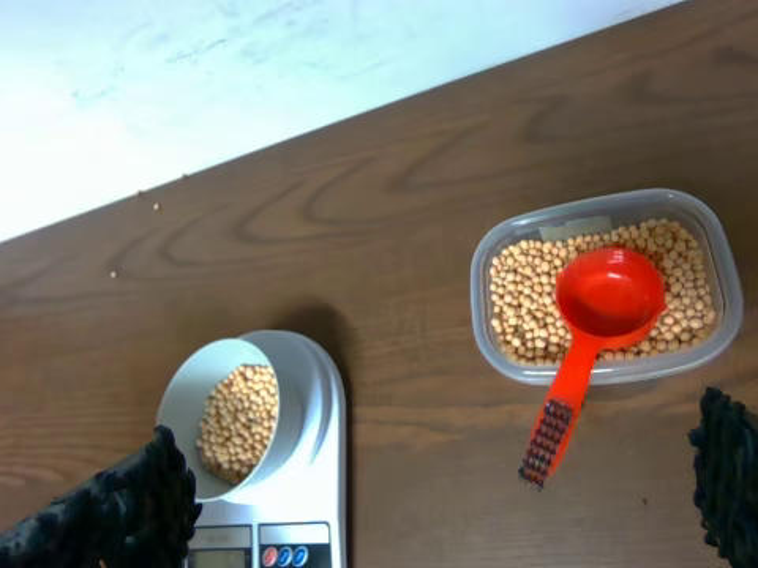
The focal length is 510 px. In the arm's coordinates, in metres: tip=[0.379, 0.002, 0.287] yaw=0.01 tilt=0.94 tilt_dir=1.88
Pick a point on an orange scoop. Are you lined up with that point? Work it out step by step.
Orange scoop: pixel (610, 284)
Going straight down, the gripper lands at: (588, 513)
Gap right in the image ≈ 0.037 m
Gap up in the image ≈ 0.134 m
Image right, in the arm's axes = (cos(yaw), sin(yaw)) = (cos(0.01), sin(0.01)) = (1.000, 0.010)
Image up, in the arm's axes = (-sin(yaw), cos(yaw)) = (-0.010, 1.000)
Move = gap right · image right + gap up · image up = 0.037 · (1.000, 0.010) + 0.134 · (-0.010, 1.000) = (0.036, 0.134) m
Target = tip + move = (0.379, 0.002) + (0.036, 0.134) = (0.415, 0.136) m
Distance to move = √(0.036² + 0.134²) = 0.139 m
Lined up (within 0.02 m)? 0.139 ≥ 0.02, so no
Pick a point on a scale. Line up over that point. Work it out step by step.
Scale: pixel (277, 527)
Going straight down, the gripper lands at: (588, 513)
Gap right in the image ≈ -0.236 m
Gap up in the image ≈ -0.011 m
Image right, in the arm's axes = (cos(yaw), sin(yaw)) = (cos(0.01), sin(0.01)) = (1.000, 0.010)
Image up, in the arm's axes = (-sin(yaw), cos(yaw)) = (-0.010, 1.000)
Move = gap right · image right + gap up · image up = -0.236 · (1.000, 0.010) + (-0.011) · (-0.010, 1.000) = (-0.236, -0.013) m
Target = tip + move = (0.379, 0.002) + (-0.236, -0.013) = (0.143, -0.011) m
Distance to move = √((-0.236)² + (-0.013)²) = 0.236 m
Lined up before moving (within 0.02 m)? 0.236 ≥ 0.02, so no
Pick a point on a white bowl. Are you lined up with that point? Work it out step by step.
White bowl: pixel (228, 354)
Going straight down, the gripper lands at: (588, 513)
Gap right in the image ≈ -0.262 m
Gap up in the image ≈ 0.118 m
Image right, in the arm's axes = (cos(yaw), sin(yaw)) = (cos(0.01), sin(0.01)) = (1.000, 0.010)
Image up, in the arm's axes = (-sin(yaw), cos(yaw)) = (-0.010, 1.000)
Move = gap right · image right + gap up · image up = -0.262 · (1.000, 0.010) + 0.118 · (-0.010, 1.000) = (-0.263, 0.115) m
Target = tip + move = (0.379, 0.002) + (-0.263, 0.115) = (0.116, 0.117) m
Distance to move = √((-0.263)² + 0.115²) = 0.287 m
Lined up (within 0.02 m)? 0.287 ≥ 0.02, so no
